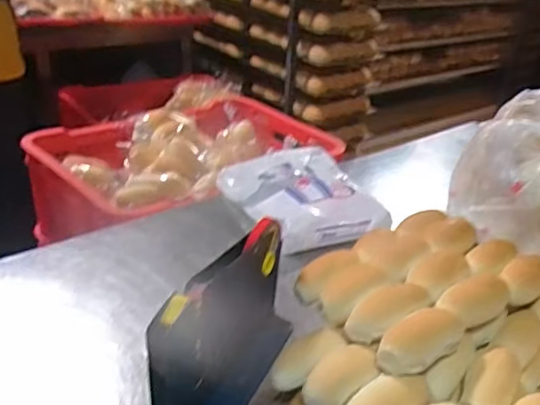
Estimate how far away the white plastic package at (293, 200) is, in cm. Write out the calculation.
Edges: (217, 177), (391, 223)
Real size ≈ 28.3 cm
Apparent size = √((391 − 217)² + (223 − 177)²) = 180 px
Focal length ≈ 560 px
Depth = focal length × real size ÷ apparent size = 560 × 28.3 ÷ 180 = 88.0 cm
